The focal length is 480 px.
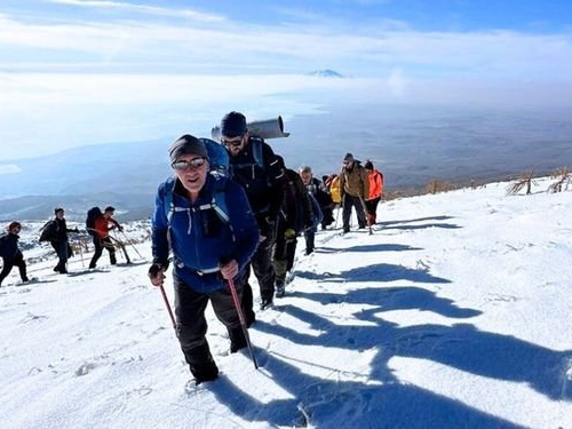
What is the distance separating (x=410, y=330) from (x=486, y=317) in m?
0.67

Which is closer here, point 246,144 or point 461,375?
point 461,375

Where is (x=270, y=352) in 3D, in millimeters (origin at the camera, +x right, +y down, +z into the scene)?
(-145, 1271, 4377)

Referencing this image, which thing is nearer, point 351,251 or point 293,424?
point 293,424

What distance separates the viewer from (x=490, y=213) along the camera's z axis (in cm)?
1149

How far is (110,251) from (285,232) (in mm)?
10750

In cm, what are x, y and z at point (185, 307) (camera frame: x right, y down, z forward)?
(-82, 76, 388)

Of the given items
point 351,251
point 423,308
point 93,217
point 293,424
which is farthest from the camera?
point 93,217

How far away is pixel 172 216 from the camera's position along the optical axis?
3720 mm

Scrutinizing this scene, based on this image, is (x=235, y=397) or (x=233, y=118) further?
(x=233, y=118)

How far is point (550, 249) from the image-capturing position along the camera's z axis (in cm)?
611

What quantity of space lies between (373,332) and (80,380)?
9.29ft

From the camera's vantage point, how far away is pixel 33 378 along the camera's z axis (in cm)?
488

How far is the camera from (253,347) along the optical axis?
457cm

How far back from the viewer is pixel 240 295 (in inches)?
187

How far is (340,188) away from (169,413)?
1093cm

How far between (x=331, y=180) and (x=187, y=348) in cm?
1455

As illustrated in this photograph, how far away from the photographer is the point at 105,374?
14.8ft

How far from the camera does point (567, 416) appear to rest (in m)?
2.79

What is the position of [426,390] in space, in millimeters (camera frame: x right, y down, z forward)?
(930, 1173, 3213)

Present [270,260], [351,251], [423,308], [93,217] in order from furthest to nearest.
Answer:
[93,217] → [351,251] → [270,260] → [423,308]

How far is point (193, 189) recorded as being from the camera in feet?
11.9

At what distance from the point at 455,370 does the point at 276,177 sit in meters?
2.90
